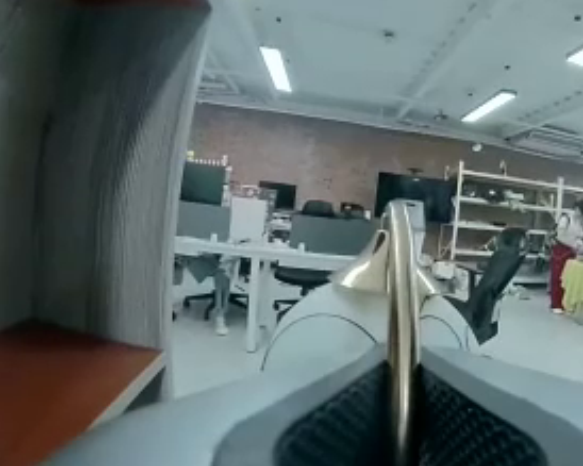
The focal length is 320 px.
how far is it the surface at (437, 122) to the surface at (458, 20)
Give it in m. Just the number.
2.281

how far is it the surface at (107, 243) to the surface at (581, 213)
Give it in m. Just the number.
5.355

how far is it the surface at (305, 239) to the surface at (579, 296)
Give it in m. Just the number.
3.369

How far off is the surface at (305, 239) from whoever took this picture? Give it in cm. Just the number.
239.6

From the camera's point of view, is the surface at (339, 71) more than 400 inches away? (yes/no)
no

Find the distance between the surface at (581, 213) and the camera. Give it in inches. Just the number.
134.6

